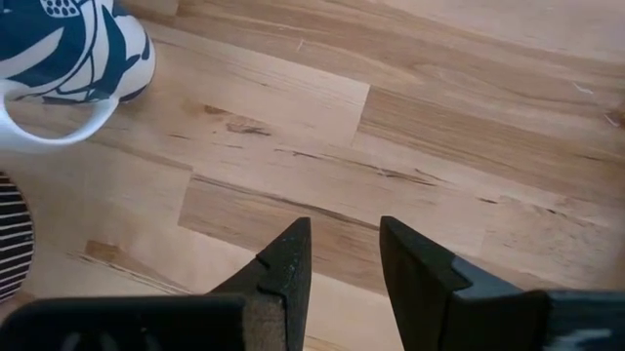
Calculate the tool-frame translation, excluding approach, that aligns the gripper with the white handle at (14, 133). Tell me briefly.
The gripper should go 145 millimetres left and 25 millimetres up.

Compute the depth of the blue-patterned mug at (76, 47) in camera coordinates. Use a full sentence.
In this image, the depth of the blue-patterned mug at (76, 47) is roughly 151 millimetres.

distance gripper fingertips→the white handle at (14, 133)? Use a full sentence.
The gap from the gripper tips to the white handle at (14, 133) is around 153 millimetres.

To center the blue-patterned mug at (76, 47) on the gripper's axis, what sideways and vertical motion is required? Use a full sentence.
In its own frame, the gripper should go toward the blue-patterned mug at (76, 47) by 127 millimetres left and 61 millimetres up.

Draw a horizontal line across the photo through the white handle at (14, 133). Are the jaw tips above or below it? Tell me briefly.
In the photo, the jaw tips are below the white handle at (14, 133).

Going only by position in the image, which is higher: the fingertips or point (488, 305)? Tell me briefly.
The fingertips are higher in the image.

